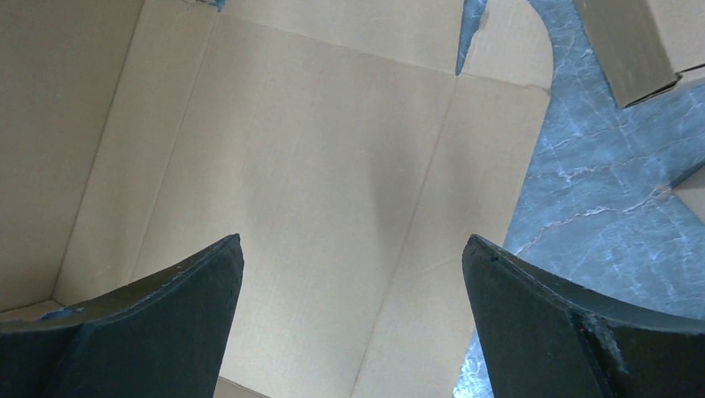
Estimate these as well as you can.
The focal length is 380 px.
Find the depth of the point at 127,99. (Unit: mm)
292 millimetres.

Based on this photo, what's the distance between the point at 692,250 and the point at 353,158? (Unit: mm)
219 millimetres.

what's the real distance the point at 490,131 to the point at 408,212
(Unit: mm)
76 millimetres.

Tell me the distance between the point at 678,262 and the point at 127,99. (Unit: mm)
395 millimetres.

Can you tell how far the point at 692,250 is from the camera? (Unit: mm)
231 millimetres.

